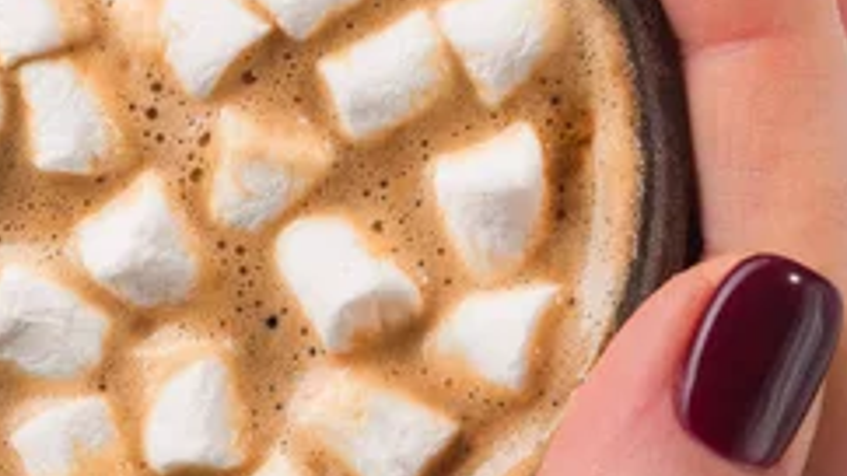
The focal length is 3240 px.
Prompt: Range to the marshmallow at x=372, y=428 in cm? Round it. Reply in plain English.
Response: The marshmallow at x=372, y=428 sits about 28cm away.

